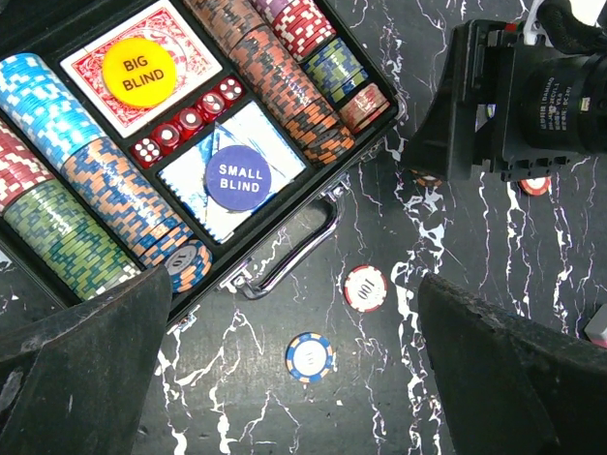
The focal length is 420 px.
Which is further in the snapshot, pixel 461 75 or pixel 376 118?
pixel 376 118

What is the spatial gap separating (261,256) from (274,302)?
0.128 ft

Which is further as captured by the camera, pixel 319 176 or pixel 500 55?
pixel 319 176

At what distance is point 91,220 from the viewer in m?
0.271

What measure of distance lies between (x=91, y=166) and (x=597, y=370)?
27.2 centimetres

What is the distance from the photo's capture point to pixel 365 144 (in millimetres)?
339

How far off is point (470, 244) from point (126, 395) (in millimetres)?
361

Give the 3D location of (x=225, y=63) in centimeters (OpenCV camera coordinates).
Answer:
(-5.9, -12.4, 31.6)

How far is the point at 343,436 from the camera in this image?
0.351 m

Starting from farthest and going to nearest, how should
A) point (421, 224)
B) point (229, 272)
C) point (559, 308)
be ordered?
point (559, 308) → point (421, 224) → point (229, 272)

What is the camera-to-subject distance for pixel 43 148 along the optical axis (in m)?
0.259

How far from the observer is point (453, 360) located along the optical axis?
4.59 inches

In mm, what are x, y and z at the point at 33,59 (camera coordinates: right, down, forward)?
(-169, -105, 257)

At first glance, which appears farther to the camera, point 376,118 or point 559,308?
point 559,308

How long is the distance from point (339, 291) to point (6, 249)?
242 mm

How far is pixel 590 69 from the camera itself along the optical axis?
22.9 cm

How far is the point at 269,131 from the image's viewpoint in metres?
0.318

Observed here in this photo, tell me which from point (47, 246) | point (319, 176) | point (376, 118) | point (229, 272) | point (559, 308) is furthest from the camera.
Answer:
point (559, 308)

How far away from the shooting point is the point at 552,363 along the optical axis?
72 millimetres

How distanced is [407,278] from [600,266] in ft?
0.802

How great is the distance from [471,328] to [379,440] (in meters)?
0.305

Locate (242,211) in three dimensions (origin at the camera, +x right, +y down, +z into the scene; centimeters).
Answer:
(-4.3, -1.1, 29.8)

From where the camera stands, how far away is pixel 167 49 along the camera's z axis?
0.977 feet
